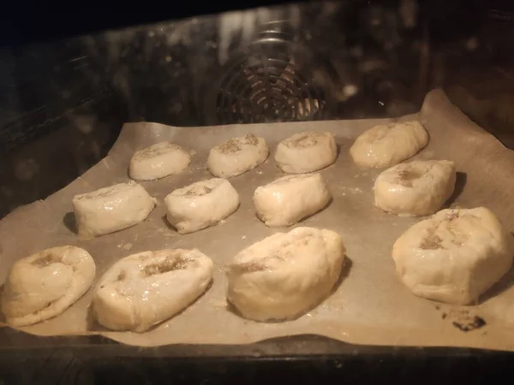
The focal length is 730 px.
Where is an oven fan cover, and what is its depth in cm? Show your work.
Location: (270, 85)
Opposite edges: (208, 94), (330, 77)
Size in pixels = √((330 − 208)² + (94 − 77)²) = 123 px
Physical size ≈ 14.6 cm
Distance from the camera = focal length × physical size ÷ size in pixels = 730 × 14.6 ÷ 123 = 86.7 cm
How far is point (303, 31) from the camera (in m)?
0.82
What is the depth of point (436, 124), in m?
0.89
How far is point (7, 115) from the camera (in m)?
0.72
